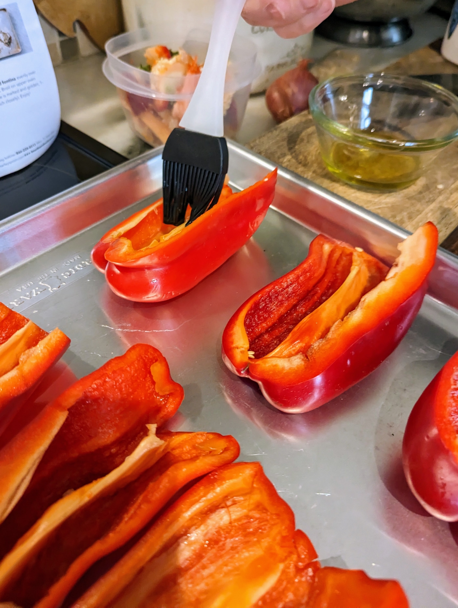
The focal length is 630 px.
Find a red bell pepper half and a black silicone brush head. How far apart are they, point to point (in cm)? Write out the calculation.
Red bell pepper half: pixel (328, 320), depth ≈ 27.4 cm
Black silicone brush head: pixel (192, 174), depth ≈ 29.9 cm
Gap across the image ≈ 9.2 cm
Depth gap = 29.9 - 27.4 = 2.5 cm
Straight-line distance = sqrt(gap across the image^2 + depth gap^2) = sqrt(9.2^2 + 2.5^2) = 9.5 cm
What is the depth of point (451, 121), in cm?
36.2
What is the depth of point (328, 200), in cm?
32.6
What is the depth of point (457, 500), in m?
0.226
